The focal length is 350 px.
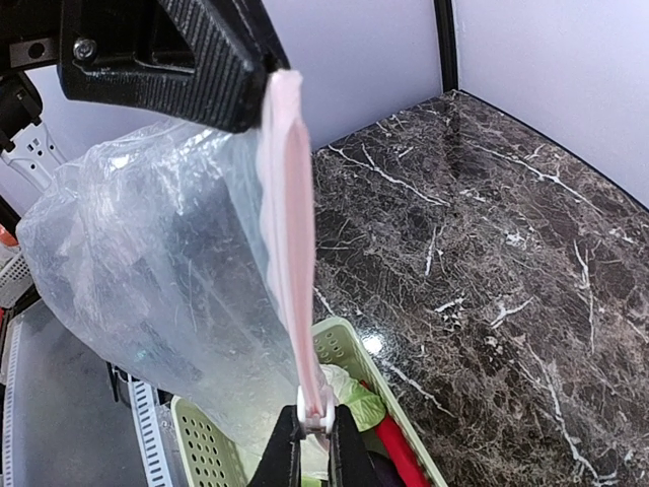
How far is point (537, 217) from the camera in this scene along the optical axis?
44.3 centimetres

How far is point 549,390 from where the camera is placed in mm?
298

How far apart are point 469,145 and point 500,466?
1.709 ft

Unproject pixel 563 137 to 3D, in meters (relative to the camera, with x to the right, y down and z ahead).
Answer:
(0.475, -0.204, 0.527)

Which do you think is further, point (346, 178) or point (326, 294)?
point (346, 178)

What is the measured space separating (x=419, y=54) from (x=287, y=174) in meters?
0.802

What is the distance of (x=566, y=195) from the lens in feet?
1.477

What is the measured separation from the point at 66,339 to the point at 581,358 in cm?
81.5

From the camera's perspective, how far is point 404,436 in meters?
0.266

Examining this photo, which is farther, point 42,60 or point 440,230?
point 440,230

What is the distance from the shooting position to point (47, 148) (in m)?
0.320

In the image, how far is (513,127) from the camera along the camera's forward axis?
22.96 inches

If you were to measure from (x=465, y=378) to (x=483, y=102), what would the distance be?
59.8 centimetres

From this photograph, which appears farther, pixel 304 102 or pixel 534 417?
pixel 304 102

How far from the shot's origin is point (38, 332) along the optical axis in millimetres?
565

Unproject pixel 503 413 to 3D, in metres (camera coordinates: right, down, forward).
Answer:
(0.200, 0.179, 0.301)

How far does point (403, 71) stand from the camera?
2.313 ft

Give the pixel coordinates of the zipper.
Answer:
[290,233]
